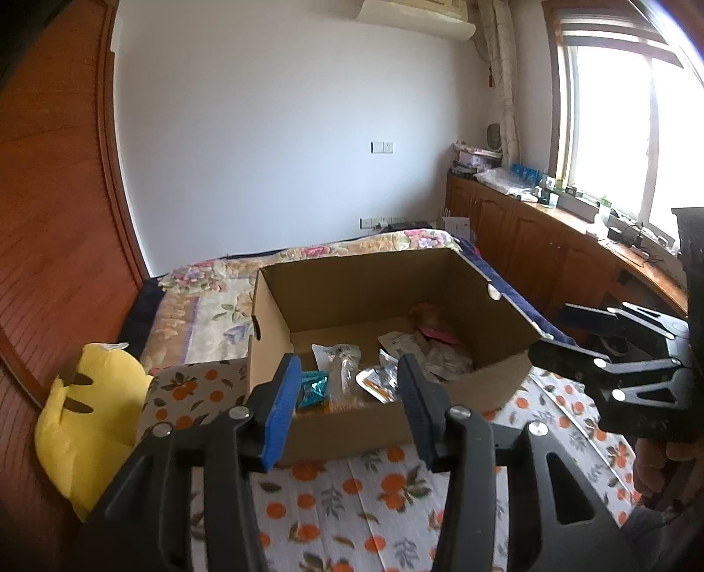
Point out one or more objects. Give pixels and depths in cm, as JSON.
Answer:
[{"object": "brown cardboard box", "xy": [497, 383], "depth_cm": 24.0}]

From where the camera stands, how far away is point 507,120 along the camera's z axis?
1.440 m

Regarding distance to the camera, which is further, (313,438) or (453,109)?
(453,109)

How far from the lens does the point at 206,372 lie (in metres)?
0.356

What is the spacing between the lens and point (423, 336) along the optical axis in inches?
15.48

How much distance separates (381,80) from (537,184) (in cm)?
131.5

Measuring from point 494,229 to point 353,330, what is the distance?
64.30 inches

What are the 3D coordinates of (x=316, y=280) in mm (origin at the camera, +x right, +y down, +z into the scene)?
(-49, -17, 391)

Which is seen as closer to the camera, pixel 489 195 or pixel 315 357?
pixel 315 357

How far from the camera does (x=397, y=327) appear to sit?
0.440 m

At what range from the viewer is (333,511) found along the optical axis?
8.21 inches

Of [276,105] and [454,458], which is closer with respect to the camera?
[454,458]

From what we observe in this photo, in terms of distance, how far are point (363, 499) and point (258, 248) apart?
1.991 m

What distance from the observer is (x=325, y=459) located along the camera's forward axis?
0.824 feet

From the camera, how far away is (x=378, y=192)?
198.1 cm

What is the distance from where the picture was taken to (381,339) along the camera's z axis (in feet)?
1.322

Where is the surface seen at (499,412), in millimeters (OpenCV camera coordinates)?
(200, 161, 296)

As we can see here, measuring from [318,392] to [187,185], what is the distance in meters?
1.889
